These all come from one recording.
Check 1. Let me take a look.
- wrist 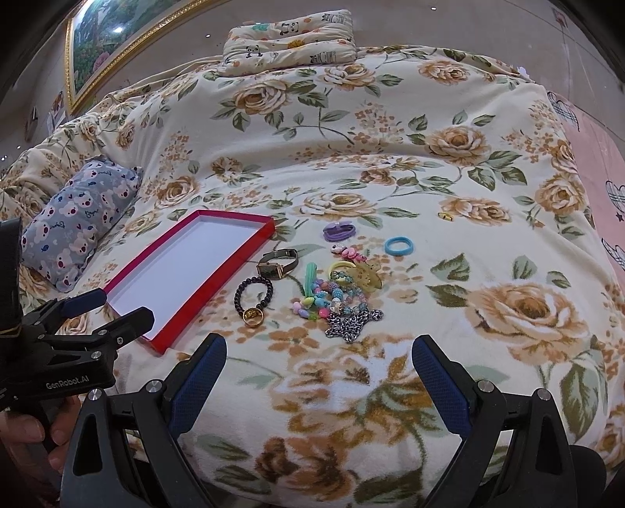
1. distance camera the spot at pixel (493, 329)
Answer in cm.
19.1 centimetres
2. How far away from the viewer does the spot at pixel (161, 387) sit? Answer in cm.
6.6 centimetres
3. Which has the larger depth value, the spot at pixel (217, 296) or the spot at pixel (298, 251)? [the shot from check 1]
The spot at pixel (298, 251)
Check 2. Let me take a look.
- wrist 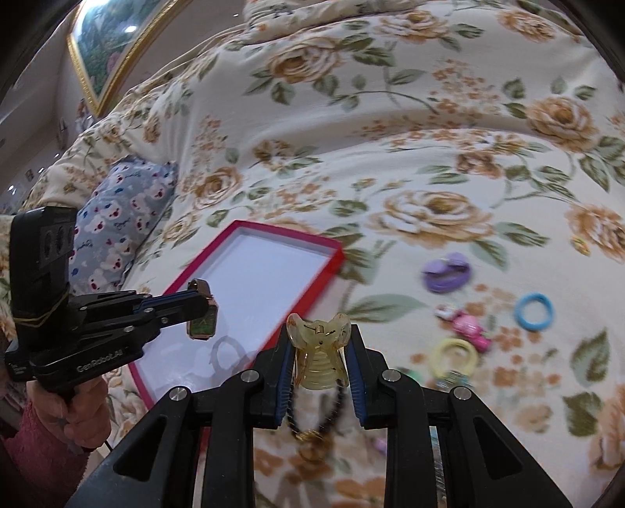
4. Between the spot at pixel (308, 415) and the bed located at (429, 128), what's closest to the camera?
The spot at pixel (308, 415)
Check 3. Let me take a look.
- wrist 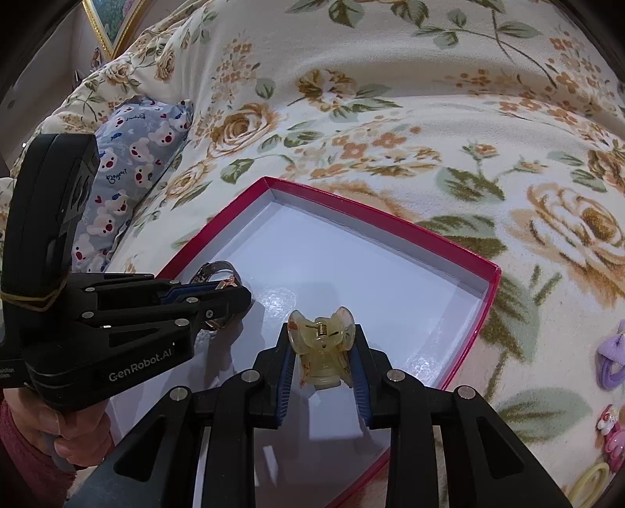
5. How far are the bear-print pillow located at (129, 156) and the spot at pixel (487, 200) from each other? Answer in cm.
68.2 centimetres
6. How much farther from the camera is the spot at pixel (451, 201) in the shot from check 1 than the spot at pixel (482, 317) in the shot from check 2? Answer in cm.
24.4 centimetres
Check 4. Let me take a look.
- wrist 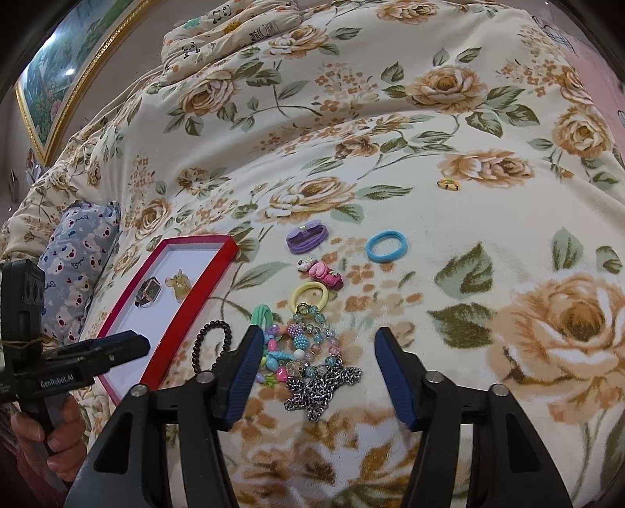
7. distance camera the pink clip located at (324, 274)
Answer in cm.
23.4 centimetres
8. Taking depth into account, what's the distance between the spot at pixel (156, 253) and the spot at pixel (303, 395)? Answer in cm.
41.2 centimetres
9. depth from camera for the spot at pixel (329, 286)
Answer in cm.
22.8 centimetres
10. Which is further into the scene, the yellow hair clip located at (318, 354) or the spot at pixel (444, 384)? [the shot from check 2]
The spot at pixel (444, 384)
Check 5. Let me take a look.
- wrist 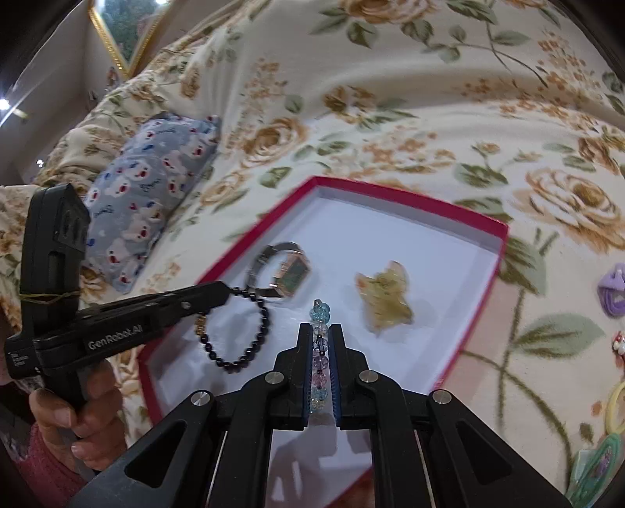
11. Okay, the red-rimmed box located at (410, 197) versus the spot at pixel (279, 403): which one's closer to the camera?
The spot at pixel (279, 403)
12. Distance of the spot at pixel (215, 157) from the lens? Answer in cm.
57.8 centimetres
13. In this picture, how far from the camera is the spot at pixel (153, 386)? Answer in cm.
17.4 centimetres
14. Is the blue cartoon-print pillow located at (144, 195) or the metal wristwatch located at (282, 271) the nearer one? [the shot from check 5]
The metal wristwatch
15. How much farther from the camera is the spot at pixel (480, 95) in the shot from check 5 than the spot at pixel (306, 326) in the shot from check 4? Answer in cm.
4.4 centimetres
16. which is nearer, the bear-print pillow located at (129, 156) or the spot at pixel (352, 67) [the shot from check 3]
The spot at pixel (352, 67)
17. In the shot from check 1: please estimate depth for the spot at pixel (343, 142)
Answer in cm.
58.9 centimetres
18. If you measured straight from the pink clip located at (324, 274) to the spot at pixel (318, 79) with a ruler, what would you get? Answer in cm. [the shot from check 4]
47.5 centimetres
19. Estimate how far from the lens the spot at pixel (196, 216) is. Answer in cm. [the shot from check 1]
48.3 centimetres
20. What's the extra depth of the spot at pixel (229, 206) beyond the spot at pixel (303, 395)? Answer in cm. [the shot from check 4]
29.3 centimetres
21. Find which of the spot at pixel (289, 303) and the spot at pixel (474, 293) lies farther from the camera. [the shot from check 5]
The spot at pixel (289, 303)
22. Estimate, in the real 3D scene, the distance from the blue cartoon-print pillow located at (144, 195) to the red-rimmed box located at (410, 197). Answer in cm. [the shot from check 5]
58.8 centimetres
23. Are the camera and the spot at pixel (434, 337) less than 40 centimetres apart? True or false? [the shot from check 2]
True
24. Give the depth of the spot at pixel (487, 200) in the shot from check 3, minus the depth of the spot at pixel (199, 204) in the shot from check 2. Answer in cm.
-45.0 centimetres
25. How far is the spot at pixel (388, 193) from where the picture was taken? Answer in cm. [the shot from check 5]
20.5 centimetres
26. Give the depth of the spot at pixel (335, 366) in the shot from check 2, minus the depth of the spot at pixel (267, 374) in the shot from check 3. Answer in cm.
2.9 centimetres
